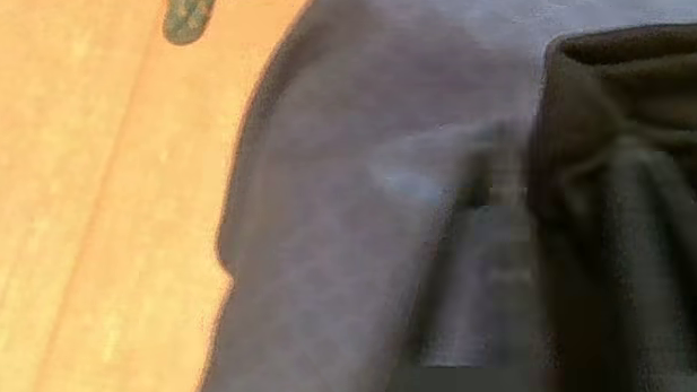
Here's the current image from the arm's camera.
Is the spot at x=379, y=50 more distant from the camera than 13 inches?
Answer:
No.
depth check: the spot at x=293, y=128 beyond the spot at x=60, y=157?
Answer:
No.
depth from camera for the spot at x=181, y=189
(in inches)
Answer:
32.4 inches.
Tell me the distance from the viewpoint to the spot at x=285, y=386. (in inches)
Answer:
6.1 inches.
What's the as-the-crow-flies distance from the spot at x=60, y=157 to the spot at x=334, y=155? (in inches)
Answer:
29.1 inches.
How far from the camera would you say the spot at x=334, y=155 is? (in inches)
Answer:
6.4 inches.
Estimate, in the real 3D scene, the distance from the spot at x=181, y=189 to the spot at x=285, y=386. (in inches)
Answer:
27.1 inches.
